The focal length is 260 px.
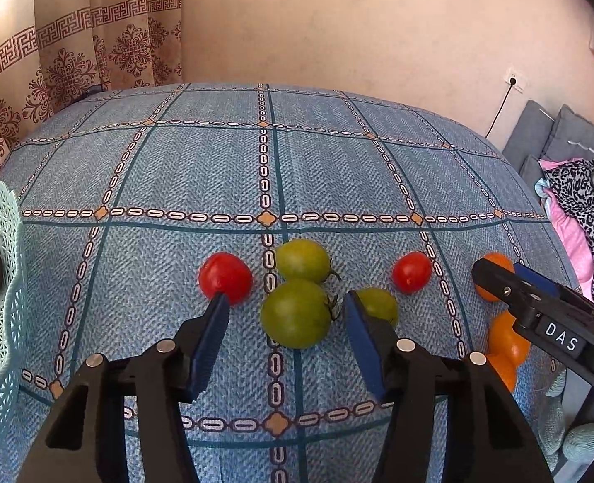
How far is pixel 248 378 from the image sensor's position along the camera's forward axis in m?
0.12

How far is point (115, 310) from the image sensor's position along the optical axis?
0.385 ft

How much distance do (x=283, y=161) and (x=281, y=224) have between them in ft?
0.23

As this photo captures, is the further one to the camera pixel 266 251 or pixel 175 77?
pixel 175 77

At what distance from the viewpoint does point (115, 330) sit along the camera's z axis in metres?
0.11

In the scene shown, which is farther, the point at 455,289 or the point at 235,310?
the point at 455,289

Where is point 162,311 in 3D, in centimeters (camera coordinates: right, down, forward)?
(-7.5, 4.0, 12.6)

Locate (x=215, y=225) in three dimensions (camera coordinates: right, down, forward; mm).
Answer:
(-55, -11, 168)

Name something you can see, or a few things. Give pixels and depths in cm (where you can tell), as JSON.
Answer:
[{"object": "smaller green tomato", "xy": [378, 305], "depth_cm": 12.7}, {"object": "large green tomato", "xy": [296, 314], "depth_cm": 11.4}, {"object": "red tomato", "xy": [225, 277], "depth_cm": 12.5}, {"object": "pale green lattice basket", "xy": [1, 293]}]

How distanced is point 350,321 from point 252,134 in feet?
0.67

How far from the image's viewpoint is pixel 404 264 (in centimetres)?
15.1

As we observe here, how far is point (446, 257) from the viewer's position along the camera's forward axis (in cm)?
18.6

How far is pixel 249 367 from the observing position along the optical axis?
0.394ft

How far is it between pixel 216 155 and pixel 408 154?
214mm

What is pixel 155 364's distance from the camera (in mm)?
63

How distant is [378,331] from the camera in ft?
0.28

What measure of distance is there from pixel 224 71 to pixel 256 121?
790 mm

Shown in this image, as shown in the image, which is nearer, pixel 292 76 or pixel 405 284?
pixel 405 284
